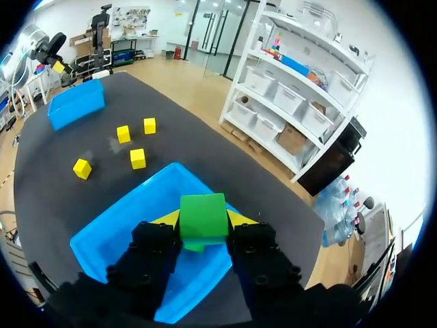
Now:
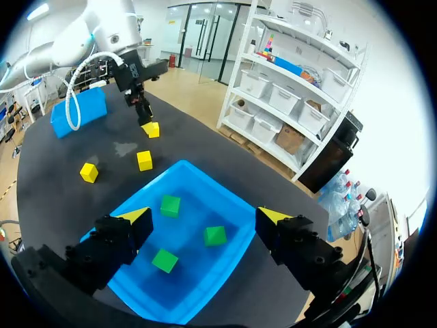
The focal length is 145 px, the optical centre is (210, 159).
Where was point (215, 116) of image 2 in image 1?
[217, 111]
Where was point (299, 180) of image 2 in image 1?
[298, 181]
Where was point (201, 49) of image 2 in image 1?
[208, 43]
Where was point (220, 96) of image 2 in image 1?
[224, 91]
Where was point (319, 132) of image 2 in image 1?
[322, 135]
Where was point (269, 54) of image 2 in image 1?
[276, 52]
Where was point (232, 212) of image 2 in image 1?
hidden
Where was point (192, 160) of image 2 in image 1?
[185, 162]
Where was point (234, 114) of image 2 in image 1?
[237, 110]
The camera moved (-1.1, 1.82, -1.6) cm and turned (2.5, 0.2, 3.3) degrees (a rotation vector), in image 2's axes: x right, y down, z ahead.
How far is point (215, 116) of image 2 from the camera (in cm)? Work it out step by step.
In image 1: (217, 111)
Lens distortion: small
With the camera's turn undone = (217, 111) rotated by (-2.5, -0.2, -3.3) degrees = (214, 118)
Shift in y = 118 − 116 = 2 px, too small to triangulate
Depth ≈ 194.0 cm
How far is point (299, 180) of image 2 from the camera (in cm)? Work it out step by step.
In image 1: (298, 181)
Lens distortion: too large to triangulate
Depth ≈ 143.5 cm
